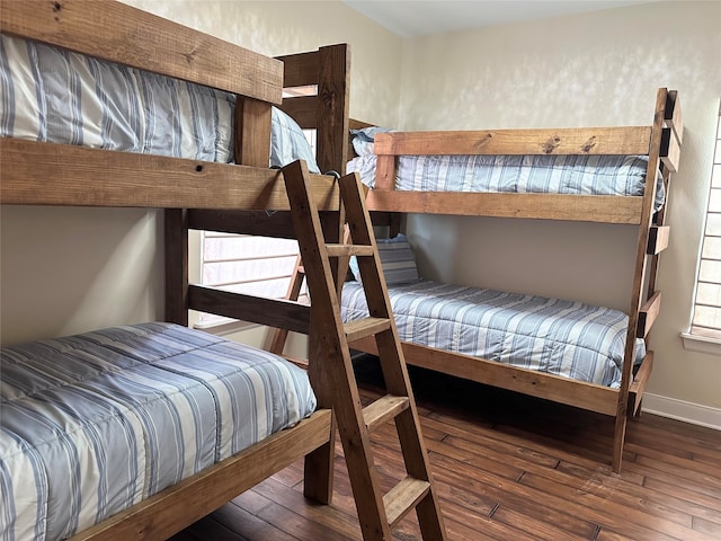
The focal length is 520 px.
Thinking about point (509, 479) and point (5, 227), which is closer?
point (5, 227)

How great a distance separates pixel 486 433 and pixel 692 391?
1.29 m

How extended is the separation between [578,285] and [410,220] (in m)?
1.25

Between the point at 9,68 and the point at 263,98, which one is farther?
the point at 263,98

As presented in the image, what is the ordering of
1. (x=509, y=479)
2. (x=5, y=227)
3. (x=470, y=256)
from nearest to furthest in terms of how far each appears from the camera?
(x=5, y=227), (x=509, y=479), (x=470, y=256)

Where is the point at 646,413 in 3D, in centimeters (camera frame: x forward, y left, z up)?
(301, -167, -83)

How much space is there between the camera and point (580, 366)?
2346mm

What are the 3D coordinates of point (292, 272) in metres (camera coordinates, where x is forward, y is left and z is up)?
(3.19, 0.42, -0.01)

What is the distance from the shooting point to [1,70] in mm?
917

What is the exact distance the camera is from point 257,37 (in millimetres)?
2598

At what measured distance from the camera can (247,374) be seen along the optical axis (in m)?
1.54

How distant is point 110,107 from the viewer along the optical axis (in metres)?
1.11

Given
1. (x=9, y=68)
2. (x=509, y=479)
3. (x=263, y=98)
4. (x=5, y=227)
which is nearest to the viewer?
(x=9, y=68)

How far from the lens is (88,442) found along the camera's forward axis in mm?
1128

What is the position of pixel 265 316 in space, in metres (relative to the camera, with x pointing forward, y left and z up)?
(2.10, 0.39, -0.19)

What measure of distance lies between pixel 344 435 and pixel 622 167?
1795 millimetres

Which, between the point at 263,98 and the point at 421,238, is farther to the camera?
the point at 421,238

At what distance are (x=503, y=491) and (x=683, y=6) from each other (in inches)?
107

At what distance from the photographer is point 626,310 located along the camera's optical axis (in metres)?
3.05

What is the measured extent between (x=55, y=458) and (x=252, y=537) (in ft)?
2.83

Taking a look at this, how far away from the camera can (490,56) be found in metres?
3.44

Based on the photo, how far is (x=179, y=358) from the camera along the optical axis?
1667 mm

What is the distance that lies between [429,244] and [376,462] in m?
1.86
